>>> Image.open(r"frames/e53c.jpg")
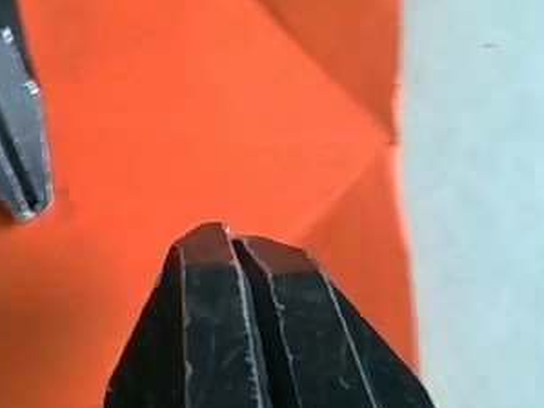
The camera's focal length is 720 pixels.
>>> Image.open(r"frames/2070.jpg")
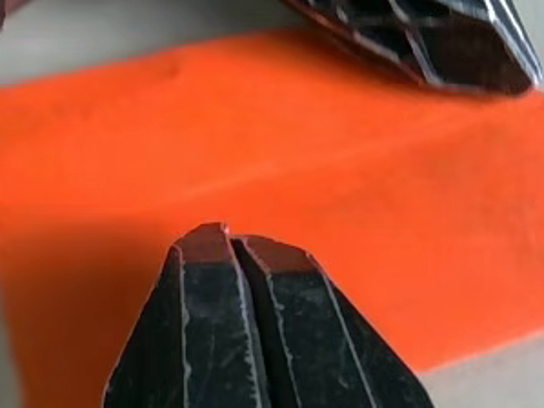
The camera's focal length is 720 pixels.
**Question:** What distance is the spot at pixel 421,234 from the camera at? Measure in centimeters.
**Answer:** About 12.4 cm

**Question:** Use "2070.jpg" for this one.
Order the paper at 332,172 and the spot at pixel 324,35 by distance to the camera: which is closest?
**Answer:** The paper at 332,172

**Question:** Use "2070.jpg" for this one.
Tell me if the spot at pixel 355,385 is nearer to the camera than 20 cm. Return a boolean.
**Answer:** True

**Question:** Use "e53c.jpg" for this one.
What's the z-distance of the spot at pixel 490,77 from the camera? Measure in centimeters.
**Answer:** About 15.8 cm

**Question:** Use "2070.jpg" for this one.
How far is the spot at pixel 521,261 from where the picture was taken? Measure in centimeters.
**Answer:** About 12.3 cm

